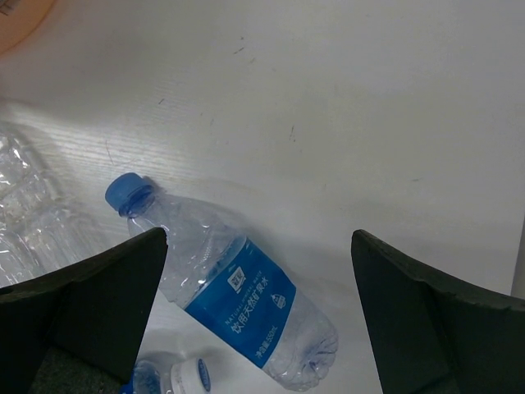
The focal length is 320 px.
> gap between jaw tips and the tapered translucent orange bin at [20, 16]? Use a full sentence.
Right now, the tapered translucent orange bin at [20, 16] is 25.4 centimeters from the gripper tips.
